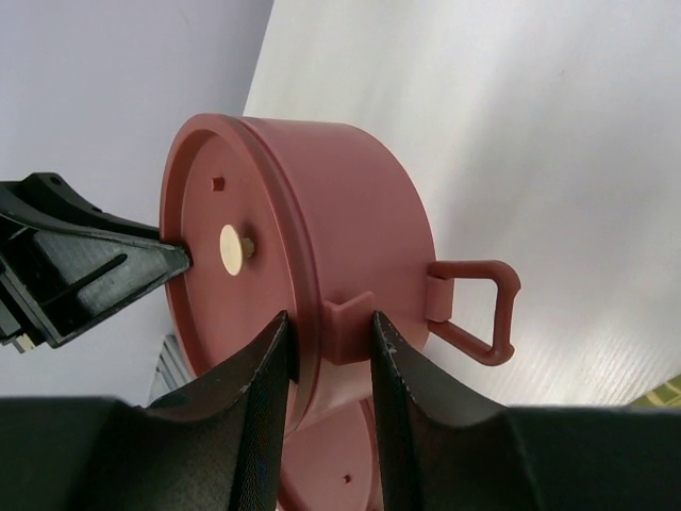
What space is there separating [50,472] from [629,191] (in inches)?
12.13

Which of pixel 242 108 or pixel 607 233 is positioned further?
pixel 242 108

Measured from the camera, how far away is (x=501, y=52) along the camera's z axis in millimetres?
326

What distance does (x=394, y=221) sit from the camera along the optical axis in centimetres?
14.9

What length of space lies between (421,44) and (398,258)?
1.035 feet

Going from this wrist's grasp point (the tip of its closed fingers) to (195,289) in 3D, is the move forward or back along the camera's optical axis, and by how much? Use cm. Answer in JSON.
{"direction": "forward", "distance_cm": 8.0}

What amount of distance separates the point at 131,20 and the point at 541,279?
2.011 ft

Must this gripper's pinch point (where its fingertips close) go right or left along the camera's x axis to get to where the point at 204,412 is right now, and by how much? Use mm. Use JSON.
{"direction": "left", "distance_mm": 17}

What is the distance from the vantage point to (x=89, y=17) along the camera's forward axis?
0.539 m

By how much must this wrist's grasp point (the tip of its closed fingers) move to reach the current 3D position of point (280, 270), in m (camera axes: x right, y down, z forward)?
(-0.018, -0.016, 0.005)

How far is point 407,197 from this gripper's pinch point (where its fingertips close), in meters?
0.052

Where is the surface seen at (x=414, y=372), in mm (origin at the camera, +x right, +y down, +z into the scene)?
(16, 25, 91)

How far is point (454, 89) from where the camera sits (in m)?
0.356

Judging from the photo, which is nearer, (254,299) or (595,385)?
(254,299)

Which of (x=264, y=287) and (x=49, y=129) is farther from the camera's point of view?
(x=49, y=129)

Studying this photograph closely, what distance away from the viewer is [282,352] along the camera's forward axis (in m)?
0.101

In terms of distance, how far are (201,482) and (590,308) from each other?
0.924 ft

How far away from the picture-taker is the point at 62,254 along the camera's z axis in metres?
0.227

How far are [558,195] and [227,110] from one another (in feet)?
1.872

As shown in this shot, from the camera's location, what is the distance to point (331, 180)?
0.140 meters

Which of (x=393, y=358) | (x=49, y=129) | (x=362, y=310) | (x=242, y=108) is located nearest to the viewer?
(x=393, y=358)

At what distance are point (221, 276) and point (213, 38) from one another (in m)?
0.577

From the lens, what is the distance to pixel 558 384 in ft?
0.918

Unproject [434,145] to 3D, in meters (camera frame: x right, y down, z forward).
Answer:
(0.083, -0.100, 0.368)

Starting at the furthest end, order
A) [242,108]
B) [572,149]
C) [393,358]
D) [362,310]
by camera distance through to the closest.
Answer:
[242,108] > [572,149] > [362,310] > [393,358]

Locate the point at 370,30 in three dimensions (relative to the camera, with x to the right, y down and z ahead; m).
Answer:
(0.032, -0.242, 0.438)

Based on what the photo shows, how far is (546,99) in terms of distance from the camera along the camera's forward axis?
0.976ft
